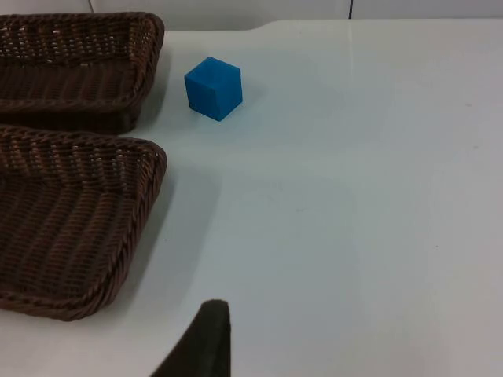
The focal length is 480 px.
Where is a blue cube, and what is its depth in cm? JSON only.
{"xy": [213, 87], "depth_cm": 55.2}
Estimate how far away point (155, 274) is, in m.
0.449
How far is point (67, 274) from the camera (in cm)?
44.0
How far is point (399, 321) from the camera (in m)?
0.406
